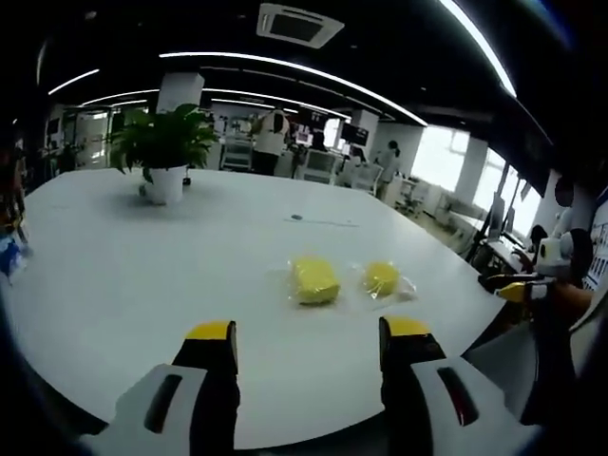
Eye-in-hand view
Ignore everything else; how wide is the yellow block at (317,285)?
7.4cm
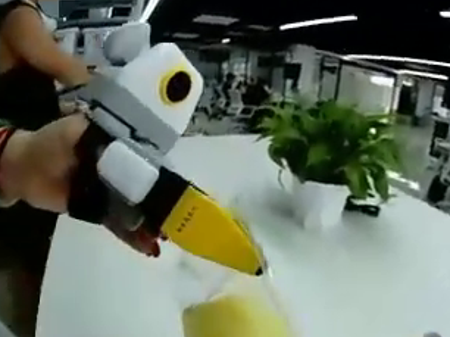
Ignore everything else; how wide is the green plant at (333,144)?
18.9cm
